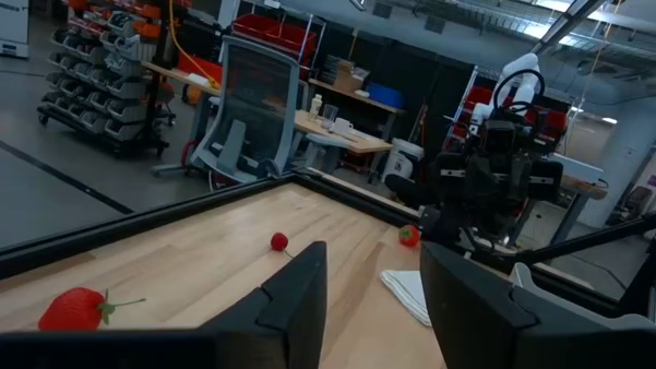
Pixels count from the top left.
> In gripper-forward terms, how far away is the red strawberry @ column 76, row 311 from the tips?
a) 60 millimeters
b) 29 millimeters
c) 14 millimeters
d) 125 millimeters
d) 125 millimeters
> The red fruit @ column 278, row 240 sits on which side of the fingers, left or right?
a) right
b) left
b) left
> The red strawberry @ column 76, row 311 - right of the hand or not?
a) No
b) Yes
a) No
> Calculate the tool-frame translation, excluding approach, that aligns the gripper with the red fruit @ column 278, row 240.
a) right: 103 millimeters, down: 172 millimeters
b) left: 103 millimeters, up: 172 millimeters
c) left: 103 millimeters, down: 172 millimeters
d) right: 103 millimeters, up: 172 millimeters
c) left: 103 millimeters, down: 172 millimeters
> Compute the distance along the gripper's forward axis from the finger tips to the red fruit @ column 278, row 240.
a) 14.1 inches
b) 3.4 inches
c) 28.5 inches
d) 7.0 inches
a) 14.1 inches
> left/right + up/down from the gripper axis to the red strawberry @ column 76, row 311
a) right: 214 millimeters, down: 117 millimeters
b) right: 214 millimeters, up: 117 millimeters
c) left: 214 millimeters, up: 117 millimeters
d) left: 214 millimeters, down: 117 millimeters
d) left: 214 millimeters, down: 117 millimeters
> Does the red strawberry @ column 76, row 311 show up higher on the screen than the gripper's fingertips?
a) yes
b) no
b) no
